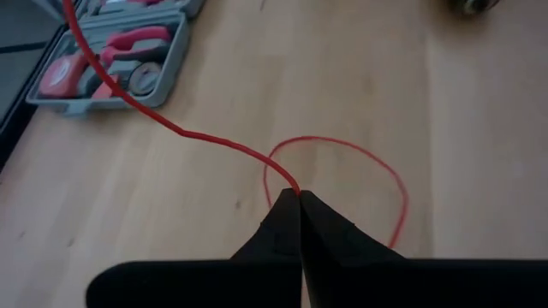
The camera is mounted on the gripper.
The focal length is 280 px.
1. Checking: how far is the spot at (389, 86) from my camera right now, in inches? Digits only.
9.2
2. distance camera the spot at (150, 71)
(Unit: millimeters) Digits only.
302
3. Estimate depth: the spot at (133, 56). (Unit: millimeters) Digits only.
322
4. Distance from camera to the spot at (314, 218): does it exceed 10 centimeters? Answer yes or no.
No.
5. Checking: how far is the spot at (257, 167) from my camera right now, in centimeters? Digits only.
24.0
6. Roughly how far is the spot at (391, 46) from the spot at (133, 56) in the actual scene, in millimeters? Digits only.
282
